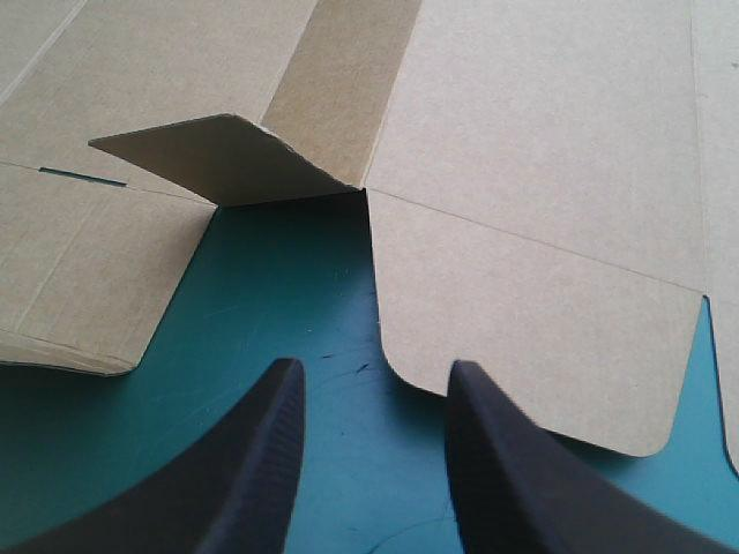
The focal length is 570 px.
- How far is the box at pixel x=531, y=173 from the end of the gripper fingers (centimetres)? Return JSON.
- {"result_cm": 23}
